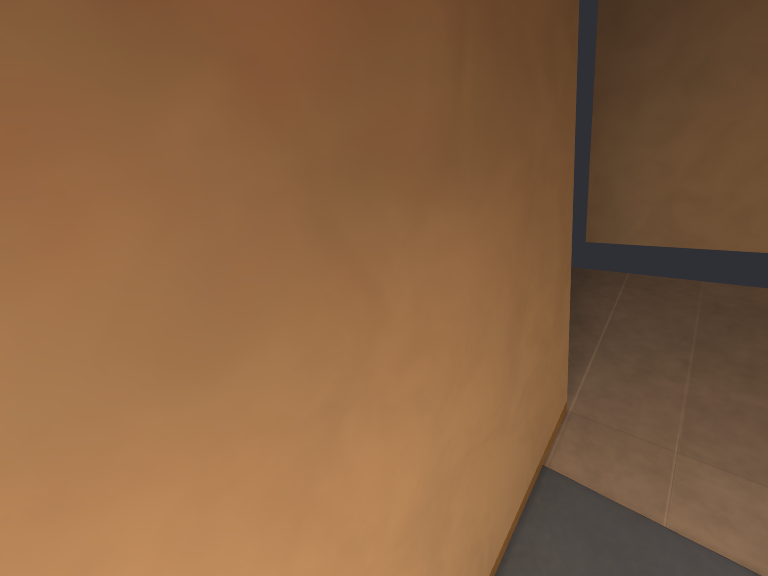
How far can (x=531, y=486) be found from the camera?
6.538 ft

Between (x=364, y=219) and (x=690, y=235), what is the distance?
15.164 ft

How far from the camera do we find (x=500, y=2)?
846 mm

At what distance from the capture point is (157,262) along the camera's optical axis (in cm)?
39.2

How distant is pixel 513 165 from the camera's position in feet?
3.487

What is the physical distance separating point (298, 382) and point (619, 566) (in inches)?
83.06

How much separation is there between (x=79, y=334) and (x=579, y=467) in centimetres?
258.6

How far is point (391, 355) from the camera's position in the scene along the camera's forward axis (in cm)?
75.8

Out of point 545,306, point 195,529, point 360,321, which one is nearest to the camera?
point 195,529

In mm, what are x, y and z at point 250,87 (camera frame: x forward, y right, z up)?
(436, -181, 273)

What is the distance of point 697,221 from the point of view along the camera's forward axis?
351.5 centimetres

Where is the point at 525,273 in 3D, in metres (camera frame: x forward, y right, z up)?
(1.308, 0.577, 0.059)

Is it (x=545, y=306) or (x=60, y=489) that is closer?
(x=60, y=489)

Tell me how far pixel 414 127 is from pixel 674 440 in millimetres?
2617

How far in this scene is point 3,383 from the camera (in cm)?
31.7

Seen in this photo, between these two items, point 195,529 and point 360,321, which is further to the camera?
point 360,321

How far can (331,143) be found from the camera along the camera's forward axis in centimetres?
54.3

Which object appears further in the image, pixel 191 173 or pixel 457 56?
pixel 457 56

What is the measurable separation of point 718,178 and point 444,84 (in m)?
4.142

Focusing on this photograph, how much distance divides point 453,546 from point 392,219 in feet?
4.227

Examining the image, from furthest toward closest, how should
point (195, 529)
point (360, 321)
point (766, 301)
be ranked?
1. point (766, 301)
2. point (360, 321)
3. point (195, 529)

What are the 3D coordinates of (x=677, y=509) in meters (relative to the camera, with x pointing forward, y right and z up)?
(1.765, 1.615, -1.219)

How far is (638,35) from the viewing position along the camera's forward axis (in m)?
3.082
